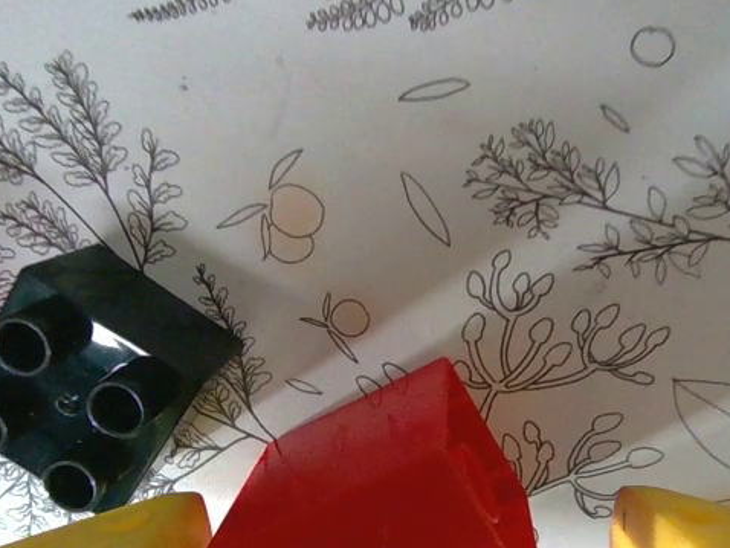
> In a Cartesian frame with y pointing up over the image, would subtracting the y of the red brick at (385, 530) from the y of the black brick at (72, 377) give a negative or positive number?
A) negative B) positive
B
> Would a leftward sideways sweep of the gripper, in the camera's view, be the direction that could clip the black brick at (72, 377)?
A) no B) yes
B
> Does a push to the left in the image carry the red brick at (385, 530) toward or away from the black brick at (72, 377)?
A) toward B) away from
A
> Calling sorted(objects, key=lambda o: o.y) on pixel coordinates with y pointing down, which is last, the red brick at (385, 530) or the black brick at (72, 377)?
A) the red brick B) the black brick
A
